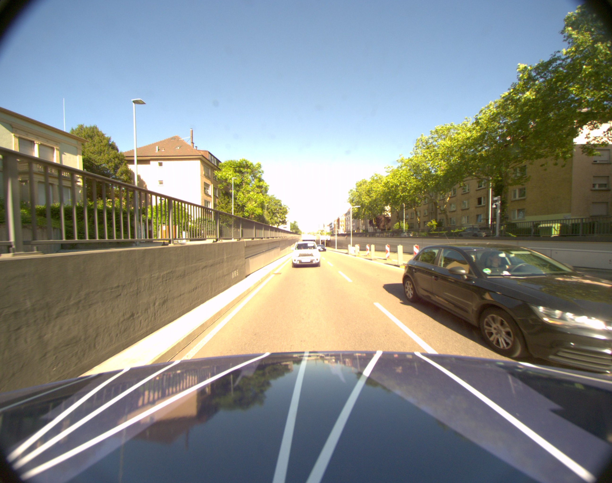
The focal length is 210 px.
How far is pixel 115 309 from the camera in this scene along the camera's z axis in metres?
2.79

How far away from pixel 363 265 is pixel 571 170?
2689 centimetres

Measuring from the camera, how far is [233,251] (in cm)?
731

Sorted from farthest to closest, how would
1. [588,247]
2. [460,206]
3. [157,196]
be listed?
[460,206], [157,196], [588,247]

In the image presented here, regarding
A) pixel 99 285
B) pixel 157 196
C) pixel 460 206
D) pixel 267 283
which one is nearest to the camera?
pixel 99 285

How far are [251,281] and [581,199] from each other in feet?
114

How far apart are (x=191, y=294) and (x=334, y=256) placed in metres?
20.4

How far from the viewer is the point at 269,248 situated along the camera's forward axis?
49.2 ft

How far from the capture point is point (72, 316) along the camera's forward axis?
7.48ft

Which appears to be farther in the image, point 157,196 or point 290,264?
point 157,196

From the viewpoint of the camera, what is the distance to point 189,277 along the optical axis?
4.53m

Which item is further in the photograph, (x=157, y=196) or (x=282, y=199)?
(x=282, y=199)

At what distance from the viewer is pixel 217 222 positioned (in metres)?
6.77

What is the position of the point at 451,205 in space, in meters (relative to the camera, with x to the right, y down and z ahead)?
(28.30, -7.53, 42.04)

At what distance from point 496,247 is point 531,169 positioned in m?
19.7

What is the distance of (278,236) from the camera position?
21.7 metres

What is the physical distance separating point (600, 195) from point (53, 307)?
3970 centimetres

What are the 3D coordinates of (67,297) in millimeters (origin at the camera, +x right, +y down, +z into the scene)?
(-2494, 563, 2234)

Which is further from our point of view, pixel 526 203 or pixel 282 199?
pixel 282 199

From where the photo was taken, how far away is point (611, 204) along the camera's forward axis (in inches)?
894

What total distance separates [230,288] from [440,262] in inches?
231

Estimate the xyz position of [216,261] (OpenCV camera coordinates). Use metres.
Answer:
(-2.49, 0.47, 5.89)

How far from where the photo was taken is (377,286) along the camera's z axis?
7710 millimetres
